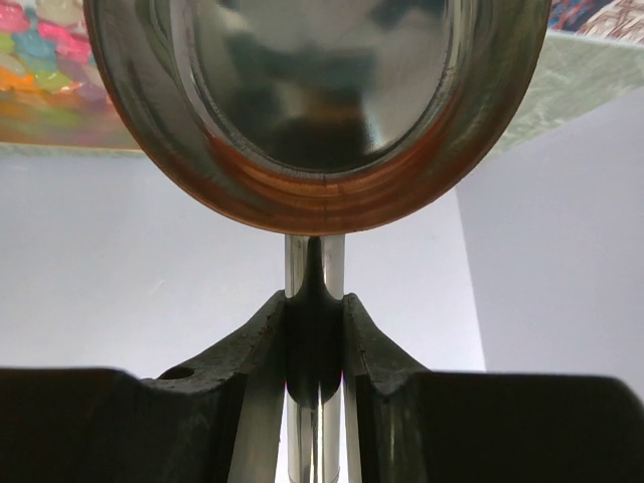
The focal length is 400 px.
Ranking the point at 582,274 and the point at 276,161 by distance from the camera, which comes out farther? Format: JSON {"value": "point at 582,274"}
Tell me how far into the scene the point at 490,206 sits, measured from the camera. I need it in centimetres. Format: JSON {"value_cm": 61.1}
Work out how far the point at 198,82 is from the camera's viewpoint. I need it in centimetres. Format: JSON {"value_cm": 11.5}
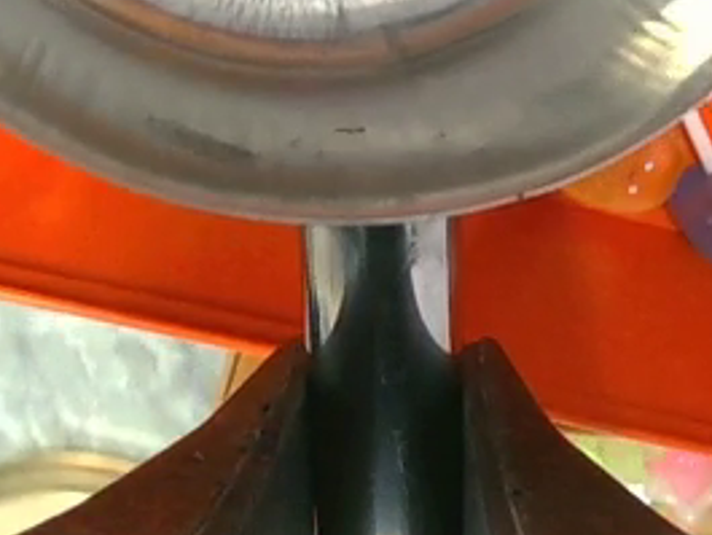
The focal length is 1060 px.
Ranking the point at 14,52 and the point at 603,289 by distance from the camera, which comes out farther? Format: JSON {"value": "point at 603,289"}
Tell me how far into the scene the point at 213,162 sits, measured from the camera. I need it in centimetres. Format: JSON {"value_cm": 9.8}
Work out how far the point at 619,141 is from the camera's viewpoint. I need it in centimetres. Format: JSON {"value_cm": 9.5}
